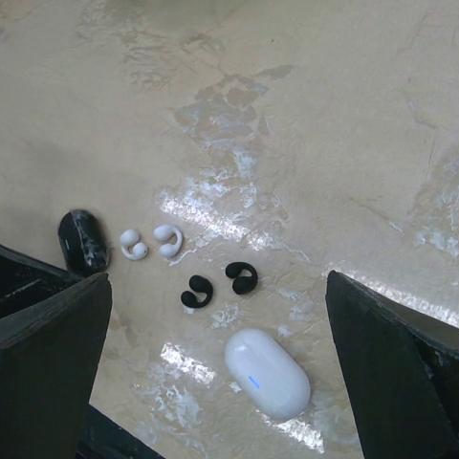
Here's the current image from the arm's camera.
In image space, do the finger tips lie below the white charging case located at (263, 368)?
No.
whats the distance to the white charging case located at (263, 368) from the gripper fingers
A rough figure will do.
5 inches.
